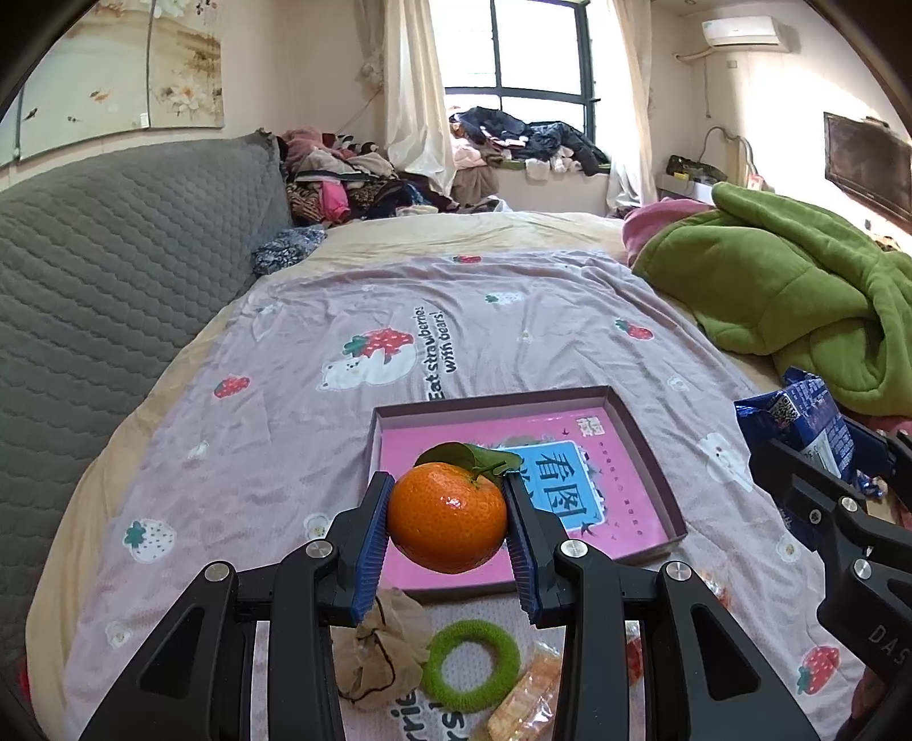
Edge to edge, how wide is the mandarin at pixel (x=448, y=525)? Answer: Roughly 3.6cm.
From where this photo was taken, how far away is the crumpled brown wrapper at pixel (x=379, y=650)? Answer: Roughly 19.6cm.
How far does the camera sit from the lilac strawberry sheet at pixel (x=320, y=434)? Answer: Roughly 41.9cm.
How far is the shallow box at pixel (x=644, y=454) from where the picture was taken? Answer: Roughly 34.2cm.
